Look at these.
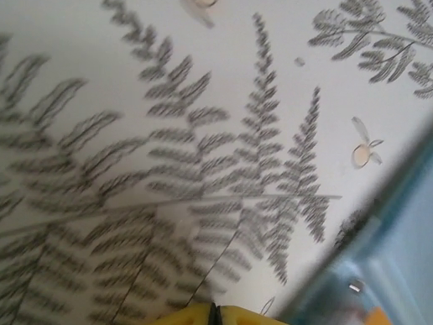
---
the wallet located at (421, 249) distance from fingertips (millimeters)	94
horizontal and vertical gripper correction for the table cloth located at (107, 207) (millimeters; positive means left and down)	(25, -37)
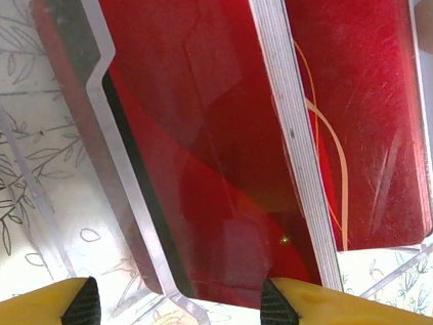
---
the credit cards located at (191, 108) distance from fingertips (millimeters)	45
